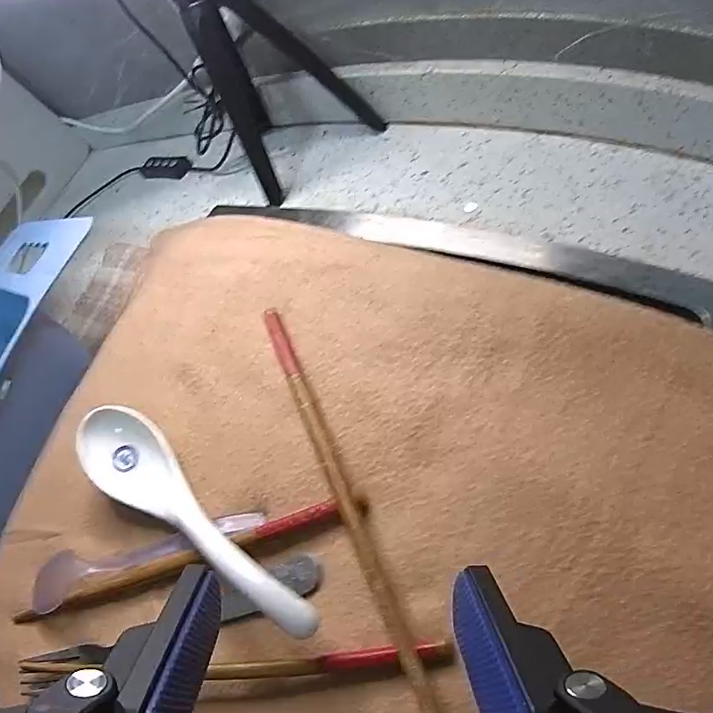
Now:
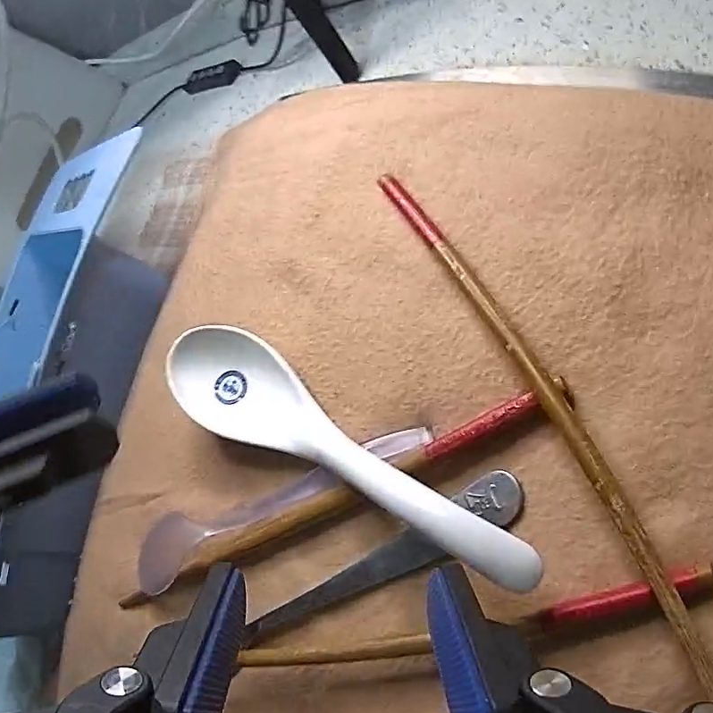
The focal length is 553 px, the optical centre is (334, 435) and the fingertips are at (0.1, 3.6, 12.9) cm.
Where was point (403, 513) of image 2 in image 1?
[231, 576]
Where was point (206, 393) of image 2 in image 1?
[105, 460]
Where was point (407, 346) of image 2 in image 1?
[258, 450]
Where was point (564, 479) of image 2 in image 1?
[351, 565]
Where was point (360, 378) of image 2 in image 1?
[221, 469]
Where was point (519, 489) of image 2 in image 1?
[318, 568]
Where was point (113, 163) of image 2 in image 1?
[65, 245]
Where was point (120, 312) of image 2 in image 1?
[47, 375]
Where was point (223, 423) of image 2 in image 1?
[114, 487]
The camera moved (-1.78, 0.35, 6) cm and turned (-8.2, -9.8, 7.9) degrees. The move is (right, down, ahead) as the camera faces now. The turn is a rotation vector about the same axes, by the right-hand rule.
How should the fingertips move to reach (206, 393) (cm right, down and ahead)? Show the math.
In image 1: (105, 460)
Lens distortion: too large to triangulate
Estimated depth ≈ 22.0 cm
Right of the camera = (x - centre x) · depth / focal length = (206 - 334) · 22.0 / 553 = -5.1 cm
Down from the camera = (y - centre y) · depth / focal length = (393 - 435) · 22.0 / 553 = -1.7 cm
Offset = (right, down, depth) - fingertips = (-5.1, -1.7, 22.0) - (0.1, 3.6, 12.9) = (-5.2, -5.3, 9.1) cm
Would the fingertips close on that exact spot? no
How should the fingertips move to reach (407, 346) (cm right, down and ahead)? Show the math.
In image 1: (258, 450)
Lens distortion: small
Corrected for the turn = (258, 450) rotated by (8.2, 9.8, -7.9) degrees = (350, 375)
Shift in x = 350 - 407 = -57 px
Pixels from centre = 350 - 334 = 16 px
Depth = (focal length · move right - pixels from centre · move ahead) / shift = (553 · (-1.78) - 16 · 6) / (-57) = (-984.34 - 96) / (-57) = -1080.34 / (-57) = 19.0 cm
Right of the camera = (x - centre x) · depth / focal length = (407 - 334) · 19.0 / 553 = 2.5 cm
Down from the camera = (y - centre y) · depth / focal length = (346 - 435) · 19.0 / 553 = -3.1 cm
Offset = (right, down, depth) - fingertips = (2.5, -3.1, 19.0) - (0.1, 3.6, 12.9) = (2.4, -6.7, 6.1) cm
Would the fingertips close on that exact spot? no
